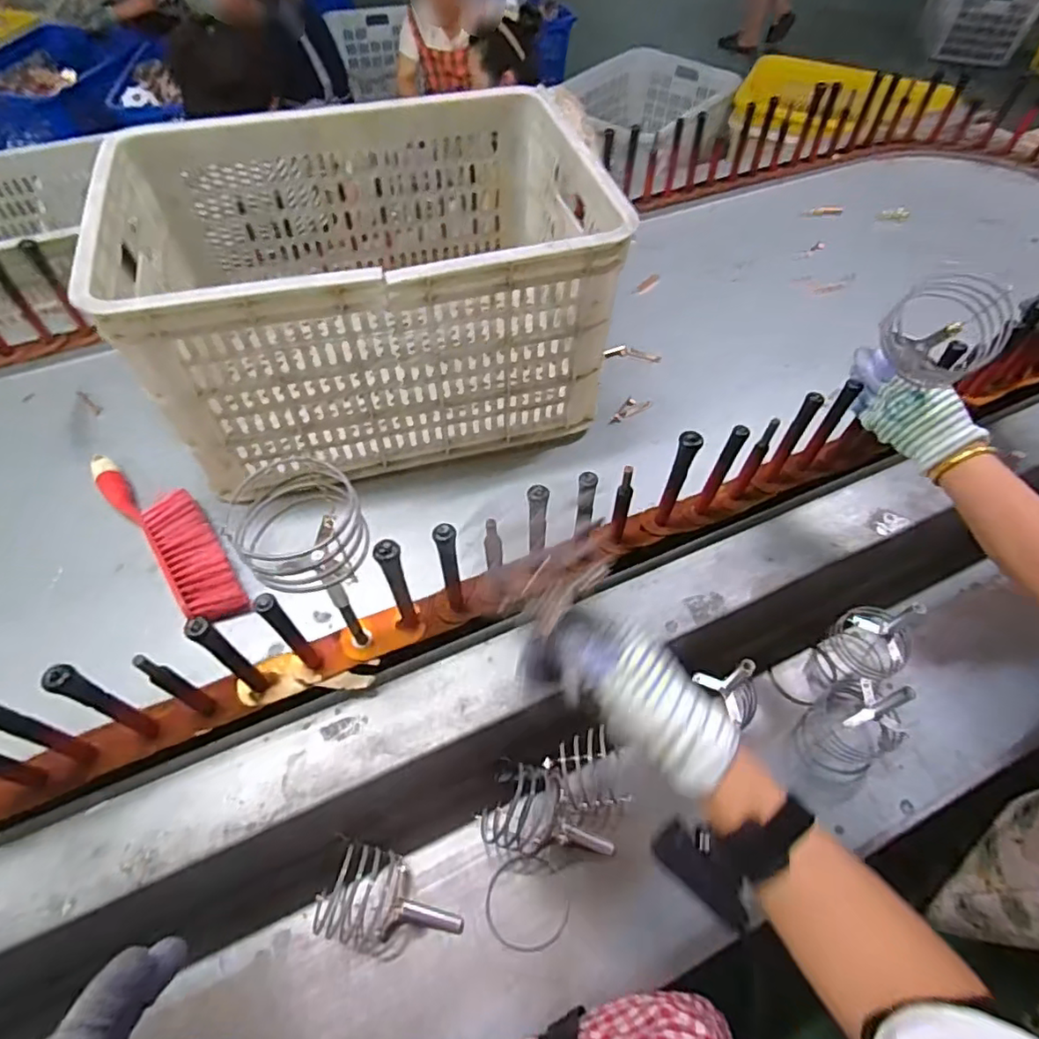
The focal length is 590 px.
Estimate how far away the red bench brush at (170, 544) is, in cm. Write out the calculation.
Edge pixels: (103, 456), (216, 621)
Real span across the view ≈ 23.1 cm
Span in the image = √((216 − 103)² + (621 − 456)²) = 200 px
Depth = focal length × real span / span in the image = 590 × 23.1 / 200 = 68.1 cm
